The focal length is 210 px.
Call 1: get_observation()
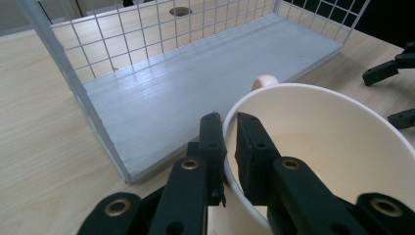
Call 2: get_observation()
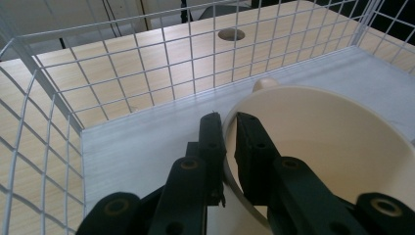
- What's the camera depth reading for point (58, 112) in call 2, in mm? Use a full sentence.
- The distance from the camera to point (58, 112) in call 2 is 256 millimetres.
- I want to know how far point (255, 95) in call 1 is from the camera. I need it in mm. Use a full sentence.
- From where the picture was taken, point (255, 95) in call 1 is about 144 millimetres away.
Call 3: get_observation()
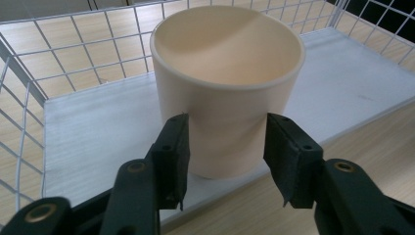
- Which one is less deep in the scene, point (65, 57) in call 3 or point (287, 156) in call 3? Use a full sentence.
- Comparing point (65, 57) in call 3 with point (287, 156) in call 3, the nearer to the camera is point (287, 156) in call 3.
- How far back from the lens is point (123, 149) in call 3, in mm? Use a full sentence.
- Point (123, 149) in call 3 is at a depth of 171 millimetres.
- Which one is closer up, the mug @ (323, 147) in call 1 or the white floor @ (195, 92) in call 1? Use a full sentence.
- Looking at the mug @ (323, 147) in call 1 and the white floor @ (195, 92) in call 1, the camera sits closer to the mug.
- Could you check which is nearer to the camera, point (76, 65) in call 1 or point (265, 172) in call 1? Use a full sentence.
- When point (76, 65) in call 1 and point (265, 172) in call 1 are compared by distance to the camera, the closer is point (265, 172) in call 1.
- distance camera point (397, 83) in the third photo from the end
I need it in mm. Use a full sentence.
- Point (397, 83) in the third photo from the end is at a depth of 320 millimetres.
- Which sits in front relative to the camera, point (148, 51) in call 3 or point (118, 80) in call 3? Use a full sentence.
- Depth-wise, of point (148, 51) in call 3 and point (118, 80) in call 3, the nearer is point (118, 80) in call 3.
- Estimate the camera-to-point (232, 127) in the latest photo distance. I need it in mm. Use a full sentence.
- Measured from the camera, point (232, 127) in the latest photo is 97 millimetres away.
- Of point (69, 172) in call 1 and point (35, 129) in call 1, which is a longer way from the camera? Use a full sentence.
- Between point (69, 172) in call 1 and point (35, 129) in call 1, the object deeper in the scene is point (35, 129) in call 1.
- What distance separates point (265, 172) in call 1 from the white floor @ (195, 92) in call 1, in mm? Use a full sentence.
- The vector from point (265, 172) in call 1 to the white floor @ (195, 92) in call 1 has a length of 196 millimetres.
